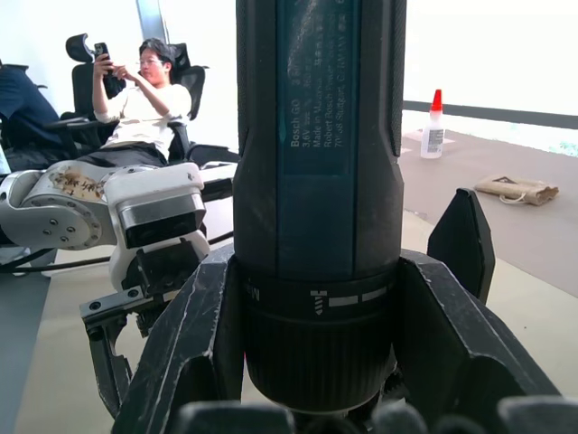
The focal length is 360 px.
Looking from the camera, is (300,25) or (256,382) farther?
(256,382)

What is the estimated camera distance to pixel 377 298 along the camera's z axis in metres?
0.075

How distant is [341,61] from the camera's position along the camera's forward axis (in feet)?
0.213

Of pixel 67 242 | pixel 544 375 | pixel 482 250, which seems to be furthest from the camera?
pixel 67 242

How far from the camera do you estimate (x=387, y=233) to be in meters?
0.073

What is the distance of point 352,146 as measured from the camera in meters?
0.067

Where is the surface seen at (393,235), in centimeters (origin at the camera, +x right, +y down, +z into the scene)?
(2.1, 0.5, 7.5)

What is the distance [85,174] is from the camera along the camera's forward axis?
25.8 cm

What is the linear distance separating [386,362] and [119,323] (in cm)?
14.7

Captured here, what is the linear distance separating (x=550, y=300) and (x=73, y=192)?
37.5 centimetres

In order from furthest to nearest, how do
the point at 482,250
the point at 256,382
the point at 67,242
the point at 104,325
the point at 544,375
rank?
the point at 67,242
the point at 104,325
the point at 482,250
the point at 256,382
the point at 544,375

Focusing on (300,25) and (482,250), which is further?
(482,250)

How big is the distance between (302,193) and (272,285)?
0.067ft

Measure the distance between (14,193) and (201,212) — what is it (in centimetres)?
16.3

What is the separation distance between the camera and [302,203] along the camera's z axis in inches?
2.71

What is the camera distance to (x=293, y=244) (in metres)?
0.070

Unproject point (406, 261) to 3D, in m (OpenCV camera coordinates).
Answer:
(0.026, 0.011, 0.080)

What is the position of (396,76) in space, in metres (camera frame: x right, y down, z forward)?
(0.020, -0.027, 0.069)

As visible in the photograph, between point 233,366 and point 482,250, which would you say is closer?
point 233,366

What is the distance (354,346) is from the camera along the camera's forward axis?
0.076m

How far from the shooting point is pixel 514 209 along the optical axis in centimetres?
44.1
